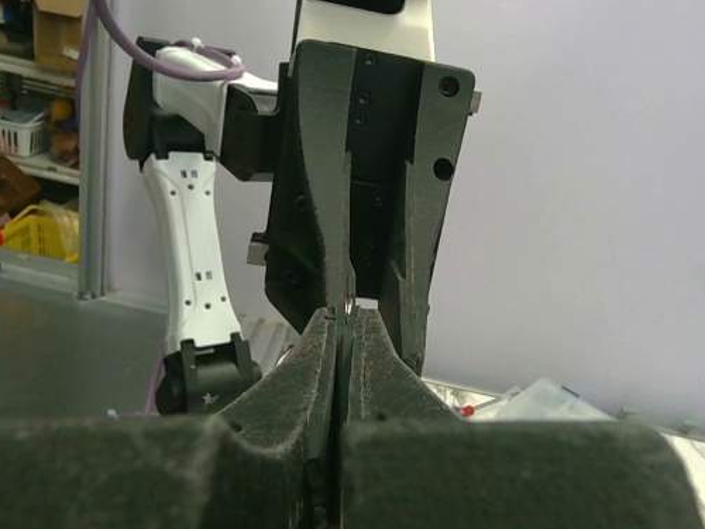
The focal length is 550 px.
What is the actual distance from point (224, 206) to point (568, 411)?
0.553 meters

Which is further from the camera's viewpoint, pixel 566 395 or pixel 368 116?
pixel 566 395

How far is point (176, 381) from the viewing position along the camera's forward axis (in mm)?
509

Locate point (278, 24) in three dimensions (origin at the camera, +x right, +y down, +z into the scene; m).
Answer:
(-0.091, -0.296, 0.677)

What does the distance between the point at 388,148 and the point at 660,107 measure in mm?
615

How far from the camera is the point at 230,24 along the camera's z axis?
681 mm

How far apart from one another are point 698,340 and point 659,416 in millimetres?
145

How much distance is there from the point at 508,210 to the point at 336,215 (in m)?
0.612

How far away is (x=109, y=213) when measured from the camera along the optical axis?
0.801 m

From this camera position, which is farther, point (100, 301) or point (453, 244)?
point (100, 301)

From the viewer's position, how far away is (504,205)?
29.42 inches

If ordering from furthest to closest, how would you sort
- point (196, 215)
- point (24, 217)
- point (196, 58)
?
point (24, 217), point (196, 215), point (196, 58)

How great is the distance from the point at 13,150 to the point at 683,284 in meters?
2.506

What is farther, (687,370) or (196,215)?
(687,370)

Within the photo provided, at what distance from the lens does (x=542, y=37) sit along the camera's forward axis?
658 mm

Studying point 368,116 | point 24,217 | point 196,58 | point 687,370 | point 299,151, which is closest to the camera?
point 299,151

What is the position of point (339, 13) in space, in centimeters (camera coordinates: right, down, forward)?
(-0.5, -9.8, 21.3)

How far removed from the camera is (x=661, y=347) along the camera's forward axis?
0.814m

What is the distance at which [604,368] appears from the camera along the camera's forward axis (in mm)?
836

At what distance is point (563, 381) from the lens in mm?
851

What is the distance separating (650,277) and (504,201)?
0.245 m

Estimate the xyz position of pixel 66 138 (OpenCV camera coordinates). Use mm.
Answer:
(-1253, -553, 2447)

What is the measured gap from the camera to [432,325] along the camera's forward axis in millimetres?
831
